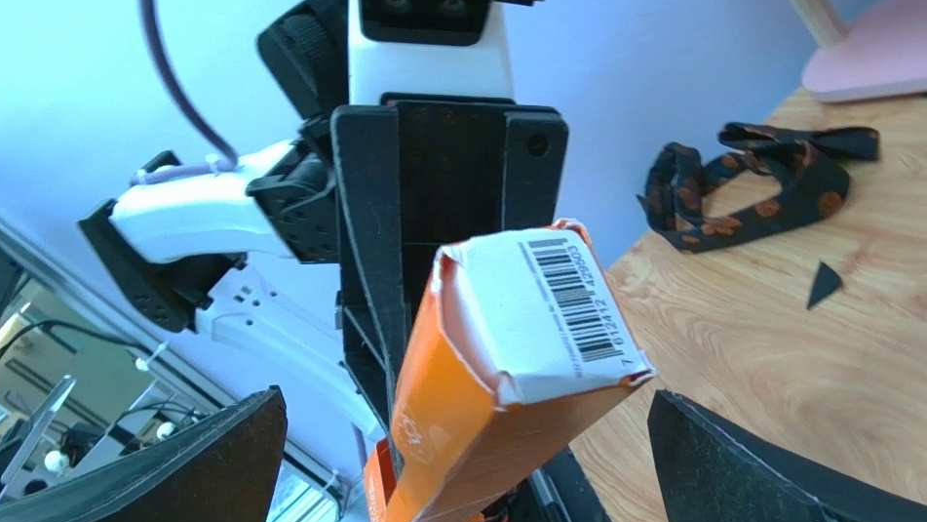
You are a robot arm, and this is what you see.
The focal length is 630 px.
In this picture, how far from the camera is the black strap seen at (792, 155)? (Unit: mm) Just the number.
596

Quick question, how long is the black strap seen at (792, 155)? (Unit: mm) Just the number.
241

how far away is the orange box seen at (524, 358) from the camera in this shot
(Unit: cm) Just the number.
11

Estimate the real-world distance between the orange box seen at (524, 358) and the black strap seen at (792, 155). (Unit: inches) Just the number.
24

